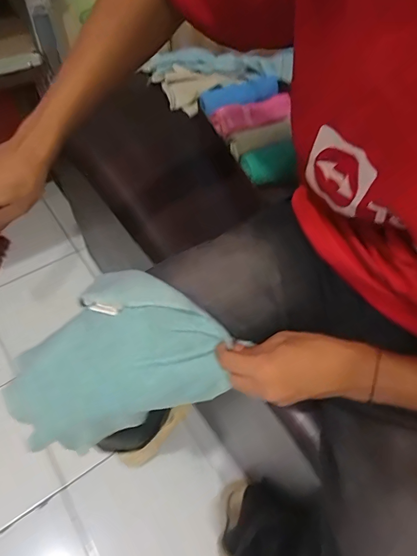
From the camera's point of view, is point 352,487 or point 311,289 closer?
point 352,487

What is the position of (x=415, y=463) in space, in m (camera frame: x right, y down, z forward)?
(0.174, 0.156, 0.312)

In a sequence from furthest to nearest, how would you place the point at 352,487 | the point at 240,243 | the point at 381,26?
the point at 240,243, the point at 352,487, the point at 381,26

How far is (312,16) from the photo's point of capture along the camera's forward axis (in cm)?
23.0

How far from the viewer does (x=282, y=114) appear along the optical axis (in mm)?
611

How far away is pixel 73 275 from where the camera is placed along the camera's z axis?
1.131 m

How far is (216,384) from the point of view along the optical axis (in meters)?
0.414

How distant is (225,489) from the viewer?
808mm

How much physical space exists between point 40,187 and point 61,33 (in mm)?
477

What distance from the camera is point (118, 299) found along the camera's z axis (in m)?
0.387

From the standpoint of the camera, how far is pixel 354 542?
1.016ft

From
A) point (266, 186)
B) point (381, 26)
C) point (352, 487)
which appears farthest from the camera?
point (266, 186)

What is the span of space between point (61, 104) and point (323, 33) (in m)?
0.257

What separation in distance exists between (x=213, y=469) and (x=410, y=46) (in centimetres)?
88.7

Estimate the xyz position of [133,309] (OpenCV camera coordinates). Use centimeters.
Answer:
(-7.7, 3.2, 38.1)

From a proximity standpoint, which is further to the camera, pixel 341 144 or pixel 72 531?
pixel 72 531

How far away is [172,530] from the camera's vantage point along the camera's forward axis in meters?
0.797

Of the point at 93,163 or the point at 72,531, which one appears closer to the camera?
the point at 93,163

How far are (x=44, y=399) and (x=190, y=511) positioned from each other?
1.974ft

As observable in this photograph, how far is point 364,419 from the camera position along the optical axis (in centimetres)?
34.4

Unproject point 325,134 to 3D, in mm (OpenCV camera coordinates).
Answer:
(89, -109, 282)

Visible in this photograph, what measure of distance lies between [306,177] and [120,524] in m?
0.818

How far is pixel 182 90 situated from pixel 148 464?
2.608 ft
